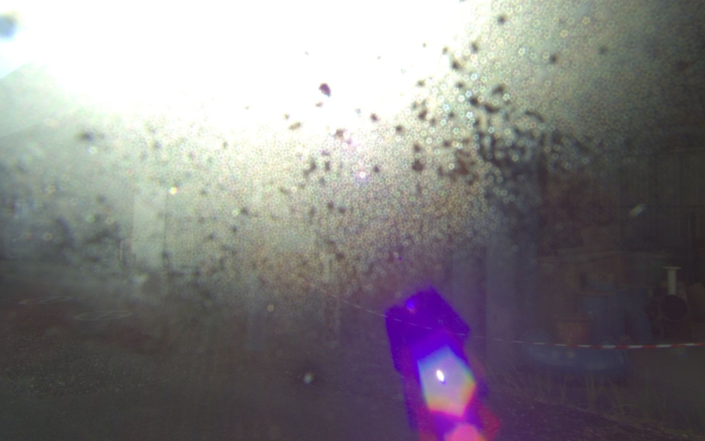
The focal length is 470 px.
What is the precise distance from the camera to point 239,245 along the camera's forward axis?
24.4 ft

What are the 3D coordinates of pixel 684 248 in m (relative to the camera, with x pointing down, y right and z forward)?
(0.81, 10.03, 13.82)

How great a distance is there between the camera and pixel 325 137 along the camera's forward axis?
18.1 m

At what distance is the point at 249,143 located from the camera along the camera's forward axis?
7490 millimetres

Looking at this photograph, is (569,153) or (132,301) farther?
(569,153)

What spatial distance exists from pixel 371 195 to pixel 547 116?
6.27 meters

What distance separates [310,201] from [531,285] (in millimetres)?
5618

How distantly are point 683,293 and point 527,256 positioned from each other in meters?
3.53

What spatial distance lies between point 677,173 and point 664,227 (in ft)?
5.82

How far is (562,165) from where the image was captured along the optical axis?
17725 mm

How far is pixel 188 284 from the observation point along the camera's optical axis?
6.38m

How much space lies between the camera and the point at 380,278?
766 cm

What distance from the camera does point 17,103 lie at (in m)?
14.0

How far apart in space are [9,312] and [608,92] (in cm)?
1323

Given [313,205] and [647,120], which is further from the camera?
[647,120]

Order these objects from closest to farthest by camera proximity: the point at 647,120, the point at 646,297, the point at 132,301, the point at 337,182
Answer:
1. the point at 646,297
2. the point at 132,301
3. the point at 337,182
4. the point at 647,120

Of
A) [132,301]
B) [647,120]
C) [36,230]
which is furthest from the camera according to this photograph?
[36,230]

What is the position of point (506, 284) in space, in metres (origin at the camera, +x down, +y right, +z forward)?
(0.61, 1.52, 4.62)

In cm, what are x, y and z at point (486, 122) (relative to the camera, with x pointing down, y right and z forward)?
(-279, 401, 1389)

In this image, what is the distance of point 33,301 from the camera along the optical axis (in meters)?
9.28

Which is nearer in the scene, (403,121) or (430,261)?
(430,261)

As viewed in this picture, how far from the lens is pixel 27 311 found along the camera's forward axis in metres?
8.29

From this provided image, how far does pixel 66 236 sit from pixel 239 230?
12.6m
